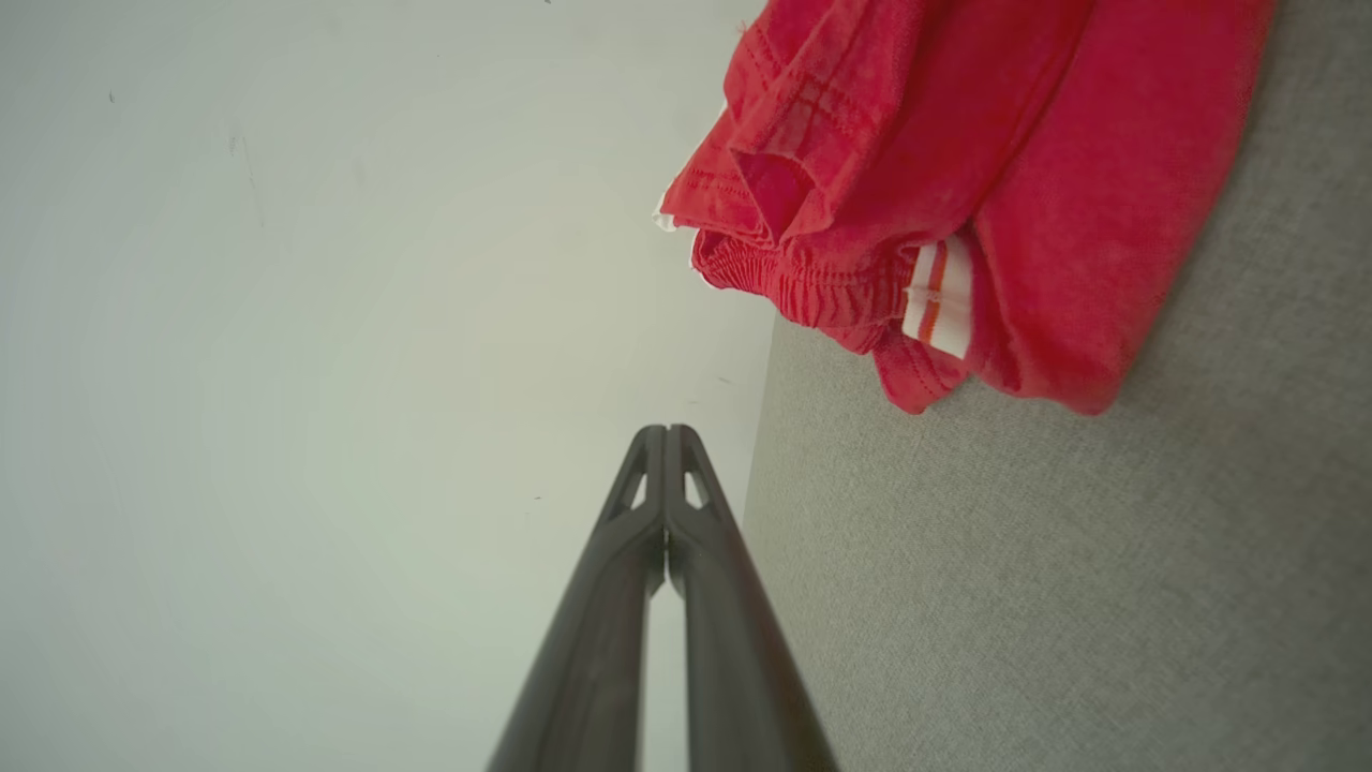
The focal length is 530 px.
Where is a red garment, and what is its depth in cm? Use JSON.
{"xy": [1002, 132], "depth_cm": 12.2}
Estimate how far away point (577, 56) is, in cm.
46.9
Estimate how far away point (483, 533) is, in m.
0.649
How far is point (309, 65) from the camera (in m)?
0.450
